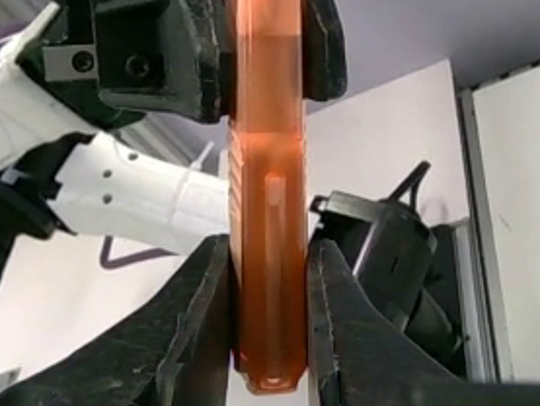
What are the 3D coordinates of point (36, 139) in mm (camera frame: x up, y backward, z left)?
(37, -448, 136)

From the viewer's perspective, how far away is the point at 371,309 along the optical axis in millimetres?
106

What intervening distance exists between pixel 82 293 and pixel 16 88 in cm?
47.1

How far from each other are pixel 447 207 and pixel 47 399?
0.568m

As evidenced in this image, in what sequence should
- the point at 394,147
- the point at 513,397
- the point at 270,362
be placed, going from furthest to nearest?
the point at 394,147, the point at 270,362, the point at 513,397

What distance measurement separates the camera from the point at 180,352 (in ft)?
0.295

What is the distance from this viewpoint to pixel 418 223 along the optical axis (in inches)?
18.22

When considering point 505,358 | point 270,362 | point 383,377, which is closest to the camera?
point 383,377

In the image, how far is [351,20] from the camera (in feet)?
2.304

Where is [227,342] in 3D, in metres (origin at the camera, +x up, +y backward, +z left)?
(-0.022, -0.122, 0.007)

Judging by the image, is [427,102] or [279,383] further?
[427,102]

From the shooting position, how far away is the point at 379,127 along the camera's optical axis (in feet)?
2.363

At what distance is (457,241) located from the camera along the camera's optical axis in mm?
593

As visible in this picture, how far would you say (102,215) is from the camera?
0.518m

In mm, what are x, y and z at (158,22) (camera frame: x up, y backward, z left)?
(43, -180, 26)

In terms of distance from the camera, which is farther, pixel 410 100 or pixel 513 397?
pixel 410 100

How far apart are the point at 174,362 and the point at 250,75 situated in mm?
53

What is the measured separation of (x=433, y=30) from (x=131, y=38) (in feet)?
1.840

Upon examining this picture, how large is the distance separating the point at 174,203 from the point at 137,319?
0.396m

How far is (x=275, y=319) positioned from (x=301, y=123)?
3.3cm

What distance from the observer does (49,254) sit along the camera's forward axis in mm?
931

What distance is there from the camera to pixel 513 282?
550 millimetres
